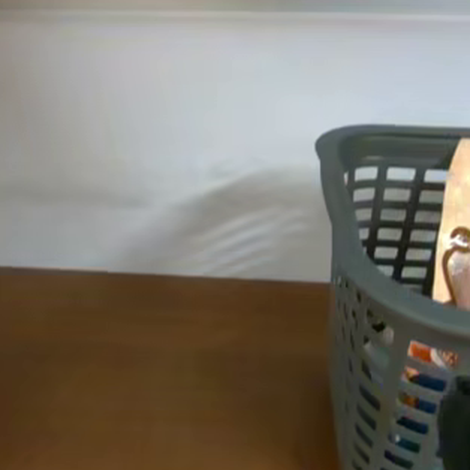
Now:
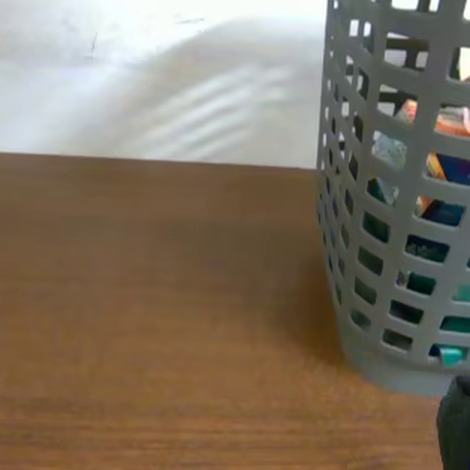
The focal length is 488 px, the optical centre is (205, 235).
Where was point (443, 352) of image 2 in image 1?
out of view
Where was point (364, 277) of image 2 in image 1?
[357, 460]
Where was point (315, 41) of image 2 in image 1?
hidden
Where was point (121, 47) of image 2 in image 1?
[166, 193]
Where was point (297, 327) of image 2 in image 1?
[311, 466]
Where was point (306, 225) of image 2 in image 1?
[322, 353]
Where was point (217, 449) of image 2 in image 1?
out of view
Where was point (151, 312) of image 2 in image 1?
[198, 451]
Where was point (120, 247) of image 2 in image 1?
[170, 381]
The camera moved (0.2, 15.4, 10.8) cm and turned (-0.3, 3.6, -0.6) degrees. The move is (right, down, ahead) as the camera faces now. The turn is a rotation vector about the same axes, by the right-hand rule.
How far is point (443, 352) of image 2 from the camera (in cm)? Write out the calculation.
Same point in image 1: out of view, so can't triangulate
Depth by eye ≈ 28.9 cm
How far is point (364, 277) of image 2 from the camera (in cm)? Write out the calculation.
Same point in image 1: (357, 460)
Lens distortion: small
Corrected for the turn = (357, 460) rotated by (0.3, -3.6, 0.6) degrees = (321, 454)
Parallax in y = 454 - 277 = 177 px
Pixels from centre = 454 - 235 = 219 px
Depth = (focal length · move down - pixels from centre · move ahead) / parallax = (488 · 15.4 - 219 · 10.8) / 177 = (7515.2 - 2365.2) / 177 = 5150 / 177 = 29.1 cm
